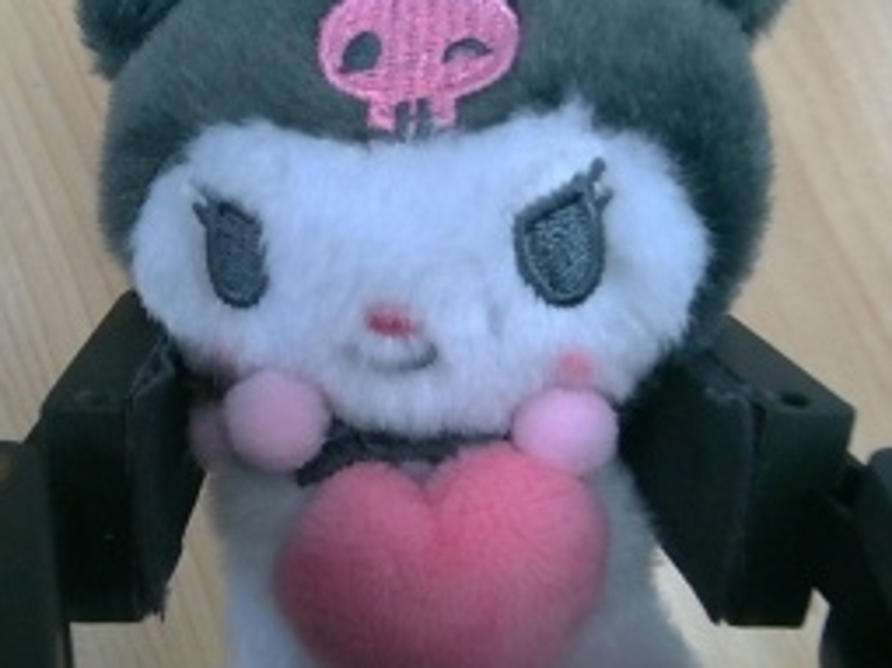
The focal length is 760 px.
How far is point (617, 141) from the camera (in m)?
0.070
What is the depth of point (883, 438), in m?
0.266
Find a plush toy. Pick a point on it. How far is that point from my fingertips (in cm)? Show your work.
Where the fingertips would meet: at (398, 327), depth ≈ 11.2 cm
Plush toy: at (435, 152), depth ≈ 7.0 cm
Forward = object depth − fingertip depth = 7.0 − 11.2 = -4.2 cm
Right of the fingertips ≈ 0.0 cm
Down from the fingertips ≈ -1.8 cm
Straight-line distance = √(forward² + right² + down²) = √((-4.2)² + 0.0² + (-1.8)²) = 4.6 cm
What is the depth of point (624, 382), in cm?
7.7
